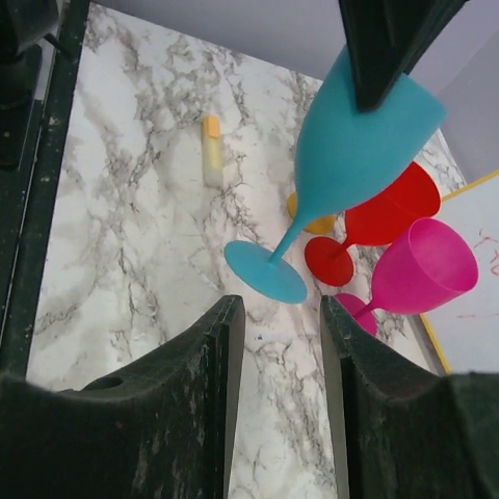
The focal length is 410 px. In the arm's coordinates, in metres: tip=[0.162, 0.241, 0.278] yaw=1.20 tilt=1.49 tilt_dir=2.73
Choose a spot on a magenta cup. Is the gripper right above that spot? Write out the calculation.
Magenta cup: pixel (440, 262)
Where the gripper would land: (144, 437)
Error right in the picture ≈ 0.247 m
Error up in the picture ≈ 0.169 m
Picture right, in the arm's axes = (cos(yaw), sin(yaw)) = (cos(1.20), sin(1.20)) = (0.362, 0.932)
Picture up, in the arm's axes = (-sin(yaw), cos(yaw)) = (-0.932, 0.362)
Move = error right * picture right + error up * picture up = 0.247 * (0.362, 0.932) + 0.169 * (-0.932, 0.362) = (-0.068, 0.291) m
Target = tip + move = (0.162, 0.241) + (-0.068, 0.291) = (0.094, 0.532) m
Length of the move = sqrt((-0.068)^2 + 0.291^2) = 0.299 m
Lined up (within 0.02 m)? 0.299 >= 0.02, so no
